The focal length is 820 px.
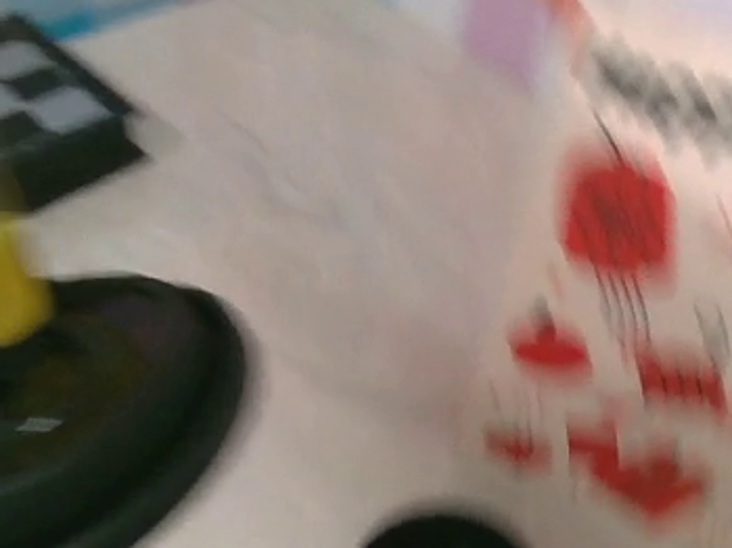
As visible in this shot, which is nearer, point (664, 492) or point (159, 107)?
point (664, 492)

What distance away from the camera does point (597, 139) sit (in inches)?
11.59

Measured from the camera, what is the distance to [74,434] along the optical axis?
167mm

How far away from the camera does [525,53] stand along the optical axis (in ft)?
2.31

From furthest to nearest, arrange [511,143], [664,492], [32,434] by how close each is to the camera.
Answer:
[511,143], [664,492], [32,434]

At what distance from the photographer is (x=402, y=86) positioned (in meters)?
0.71

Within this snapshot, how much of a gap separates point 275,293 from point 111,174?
0.548 feet

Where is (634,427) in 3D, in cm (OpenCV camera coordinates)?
(12.7, 7.3, 38.0)

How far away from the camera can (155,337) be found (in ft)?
0.61

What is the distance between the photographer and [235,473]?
0.44 meters

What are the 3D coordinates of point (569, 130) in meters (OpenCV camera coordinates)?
(0.074, -0.051, 0.298)

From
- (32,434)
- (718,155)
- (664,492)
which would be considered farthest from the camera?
(664,492)

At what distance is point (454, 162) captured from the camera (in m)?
0.64

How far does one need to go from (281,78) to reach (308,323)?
0.902 feet

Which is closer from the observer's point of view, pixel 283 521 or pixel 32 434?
pixel 32 434

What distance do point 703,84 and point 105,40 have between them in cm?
59.9

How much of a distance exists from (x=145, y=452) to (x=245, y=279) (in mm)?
385

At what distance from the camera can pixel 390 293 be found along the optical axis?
1.779ft

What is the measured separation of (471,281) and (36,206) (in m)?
0.30

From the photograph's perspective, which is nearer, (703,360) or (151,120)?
(703,360)

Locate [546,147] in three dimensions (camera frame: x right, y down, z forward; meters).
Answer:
(0.067, -0.047, 0.306)

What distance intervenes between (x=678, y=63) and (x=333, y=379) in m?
0.29

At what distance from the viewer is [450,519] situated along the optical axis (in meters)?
0.40
